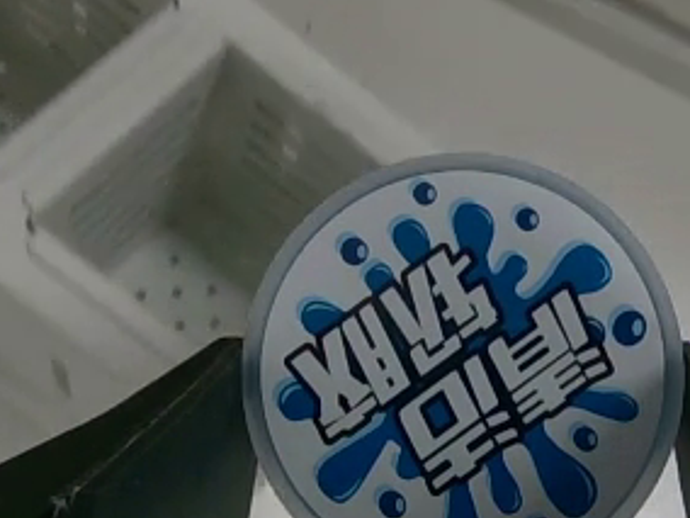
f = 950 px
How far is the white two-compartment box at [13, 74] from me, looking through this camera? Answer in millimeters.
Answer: Approx. 373 millimeters.
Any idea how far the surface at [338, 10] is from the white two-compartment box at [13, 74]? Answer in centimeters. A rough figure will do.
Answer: Approx. 14 centimeters.
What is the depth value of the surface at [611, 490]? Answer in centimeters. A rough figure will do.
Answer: Approx. 13 centimeters.
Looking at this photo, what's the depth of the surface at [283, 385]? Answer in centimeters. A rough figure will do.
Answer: Approx. 14 centimeters.
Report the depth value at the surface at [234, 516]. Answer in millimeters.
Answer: Approx. 135 millimeters.
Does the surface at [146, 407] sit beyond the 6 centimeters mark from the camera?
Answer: Yes.
